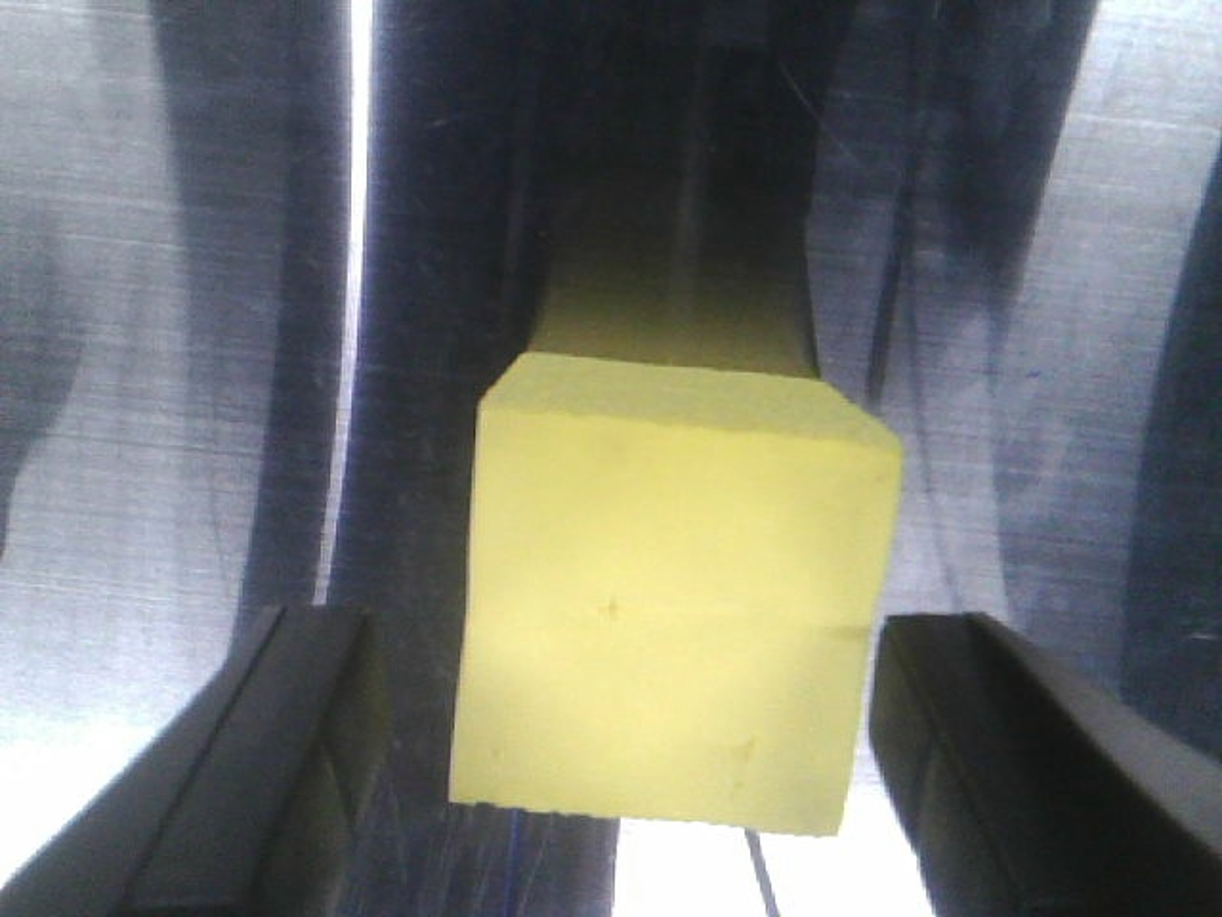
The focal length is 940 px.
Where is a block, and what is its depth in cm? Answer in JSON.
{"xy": [680, 524], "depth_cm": 12.8}
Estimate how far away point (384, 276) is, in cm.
18.7
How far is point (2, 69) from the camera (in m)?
0.18
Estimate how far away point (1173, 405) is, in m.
0.19
